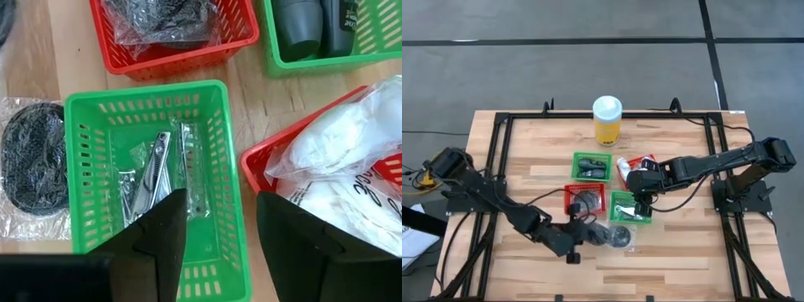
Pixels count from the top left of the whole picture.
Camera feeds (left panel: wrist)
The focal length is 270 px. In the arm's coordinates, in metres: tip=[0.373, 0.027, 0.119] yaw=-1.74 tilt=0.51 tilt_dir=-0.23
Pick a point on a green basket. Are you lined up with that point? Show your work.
Green basket: at (95, 109)
Going straight down, the gripper lands at: (204, 195)
Gap right in the image ≈ -0.083 m
Gap up in the image ≈ 0.063 m
Image right, in the arm's axes = (cos(yaw), sin(yaw)) = (cos(-1.74), sin(-1.74)) = (-0.168, -0.986)
Image up, in the arm's axes = (-sin(yaw), cos(yaw)) = (0.986, -0.168)
Move = gap right × image right + gap up × image up = -0.083 × (-0.168, -0.986) + 0.063 × (0.986, -0.168) = (0.076, 0.071) m
Target = tip + move = (0.373, 0.027) + (0.076, 0.071) = (0.449, 0.098) m
Length of the move = √(0.076² + 0.071²) = 0.104 m
Lined up (within 0.02 m)? 0.104 ≥ 0.02, so no
